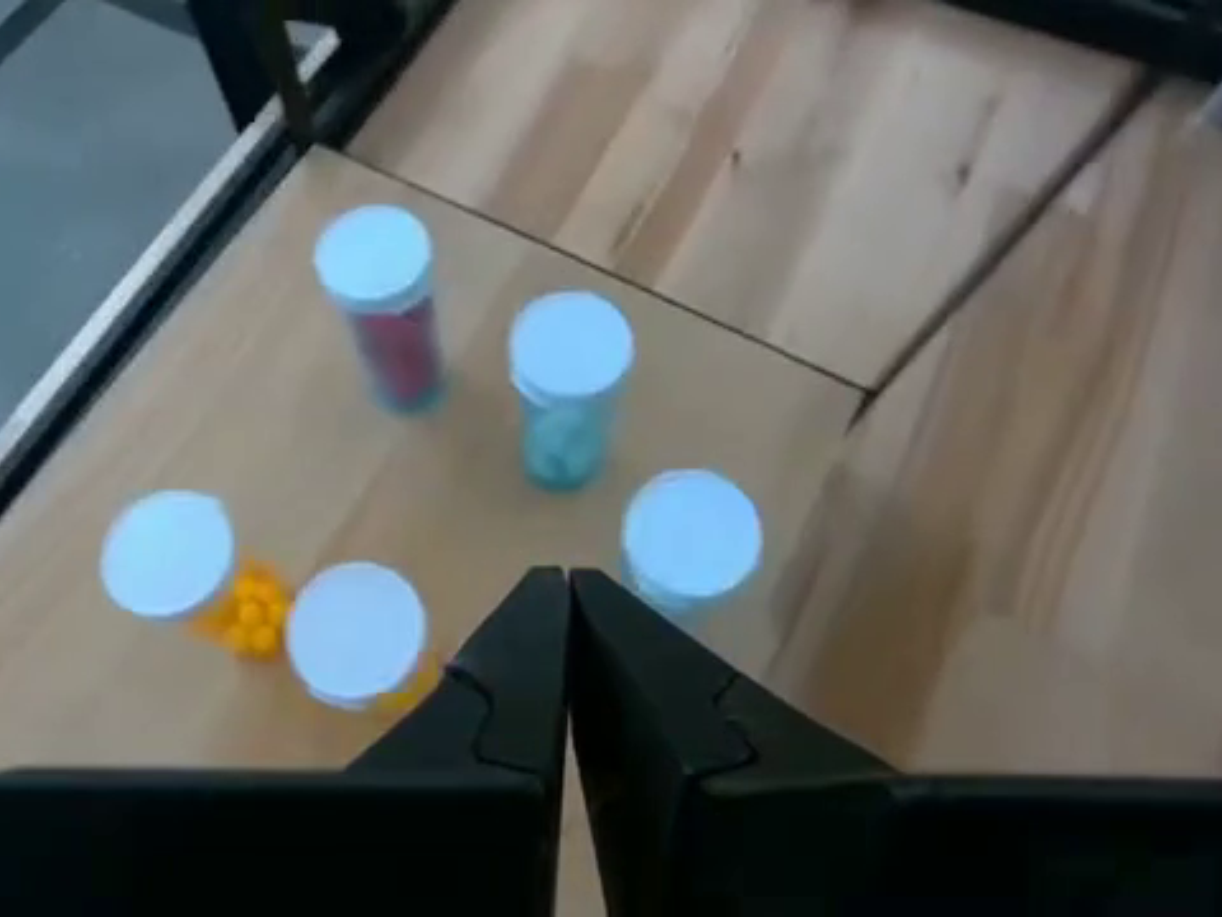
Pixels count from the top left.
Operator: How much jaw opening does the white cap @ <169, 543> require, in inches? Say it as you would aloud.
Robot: One inch
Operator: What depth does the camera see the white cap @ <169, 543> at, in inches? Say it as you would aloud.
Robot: Six inches
